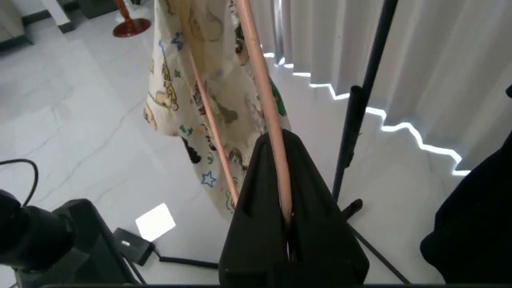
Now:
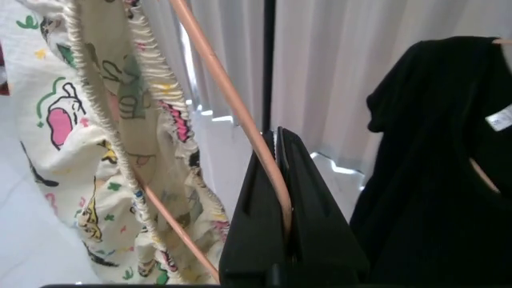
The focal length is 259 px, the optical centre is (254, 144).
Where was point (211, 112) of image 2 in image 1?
[292, 66]
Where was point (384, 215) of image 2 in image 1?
[496, 206]
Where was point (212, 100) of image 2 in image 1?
[295, 53]
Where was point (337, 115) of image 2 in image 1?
[441, 84]
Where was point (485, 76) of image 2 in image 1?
out of view
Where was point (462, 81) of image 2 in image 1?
out of view
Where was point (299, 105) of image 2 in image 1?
[395, 67]
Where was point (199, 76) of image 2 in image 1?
[286, 25]
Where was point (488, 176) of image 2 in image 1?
out of view
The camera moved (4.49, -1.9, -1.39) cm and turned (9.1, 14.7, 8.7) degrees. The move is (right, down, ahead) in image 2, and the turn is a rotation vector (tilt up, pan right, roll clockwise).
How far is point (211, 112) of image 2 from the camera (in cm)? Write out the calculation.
Match in image 1: (292, 66)
Lens distortion: small
With the camera's turn undone = (292, 66) rotated by (-9.1, -14.7, -8.7) degrees = (216, 110)
Shift in x = 216 - 211 = 5 px, too small to triangulate
Estimated depth ≈ 184.6 cm
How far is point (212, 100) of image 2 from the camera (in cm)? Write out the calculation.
Match in image 1: (295, 53)
Lens distortion: small
With the camera's turn undone = (295, 53) rotated by (-9.1, -14.7, -8.7) degrees = (217, 97)
Shift in x = 217 - 212 = 5 px, too small to triangulate
Estimated depth ≈ 176.3 cm
